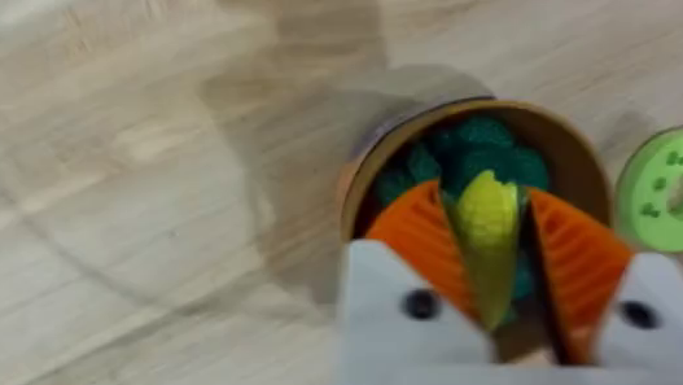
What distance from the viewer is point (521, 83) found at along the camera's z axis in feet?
0.997

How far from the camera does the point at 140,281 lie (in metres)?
0.292

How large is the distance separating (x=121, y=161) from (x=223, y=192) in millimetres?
59

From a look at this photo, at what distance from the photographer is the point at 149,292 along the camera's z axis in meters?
0.295

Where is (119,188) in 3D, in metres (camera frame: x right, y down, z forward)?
(-0.129, -0.002, 0.281)

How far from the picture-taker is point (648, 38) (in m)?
0.311

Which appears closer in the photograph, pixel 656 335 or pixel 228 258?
pixel 656 335

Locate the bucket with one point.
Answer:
[367,175]

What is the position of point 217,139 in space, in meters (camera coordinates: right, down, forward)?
(-0.073, -0.031, 0.283)

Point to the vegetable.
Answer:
[485,228]

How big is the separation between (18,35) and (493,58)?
269 millimetres

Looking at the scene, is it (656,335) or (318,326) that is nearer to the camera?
(656,335)

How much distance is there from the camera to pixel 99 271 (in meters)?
0.288

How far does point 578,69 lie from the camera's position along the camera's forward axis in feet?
1.009

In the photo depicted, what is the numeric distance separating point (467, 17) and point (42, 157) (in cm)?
26.1

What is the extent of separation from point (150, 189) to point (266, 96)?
0.087 metres

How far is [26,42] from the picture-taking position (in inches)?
10.26

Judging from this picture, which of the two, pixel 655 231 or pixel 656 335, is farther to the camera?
pixel 655 231

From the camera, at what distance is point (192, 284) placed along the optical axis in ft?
0.975
